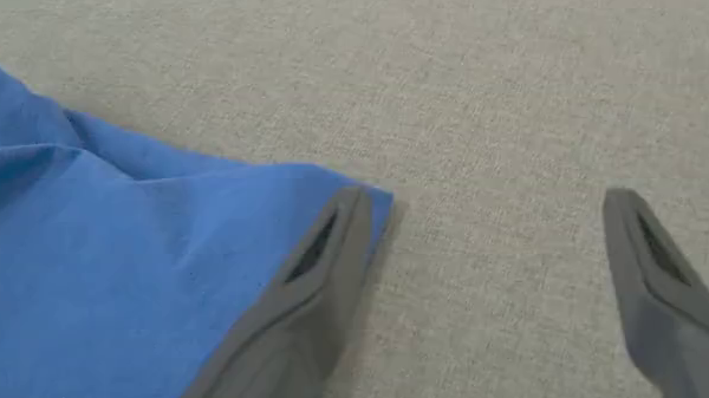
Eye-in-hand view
1. What's the distance to the point at <429, 112> from the camera position, in cm? Roughly is fine.
29
2. Depth reading at the point at <468, 155>, in cm? Roughly is fine.
26
3. Quick one: how much further out is the point at <353, 72> than the point at <593, 191>, in cm? Roughly is fine.
9
4. Quick one: depth of the point at <385, 79>, in cm? Roughly is fine.
31
5. Judging from the image, how far is the point at <162, 89> from the point at <385, 79>, in cm? Roughly is fine.
13
6. If I drew a straight line from the point at <429, 112> to the point at <353, 72>, how long would it be, in cm? Roughly is fine.
6
